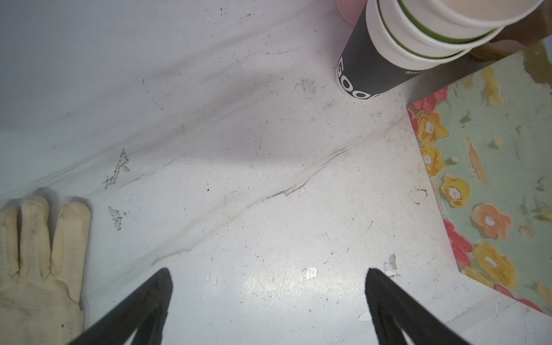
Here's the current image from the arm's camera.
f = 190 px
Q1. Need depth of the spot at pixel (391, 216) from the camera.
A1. about 0.245 m

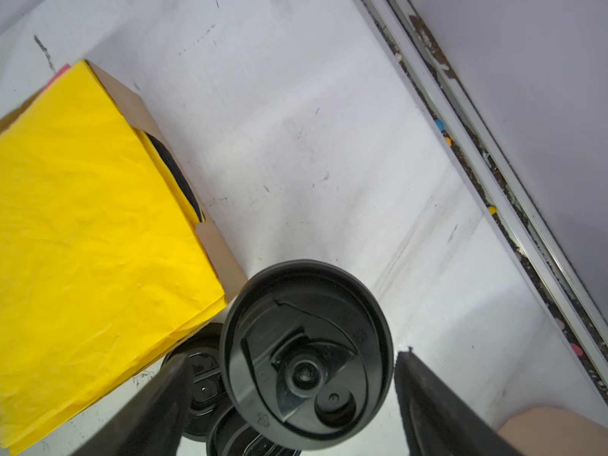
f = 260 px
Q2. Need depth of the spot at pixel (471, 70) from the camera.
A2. about 0.249 m

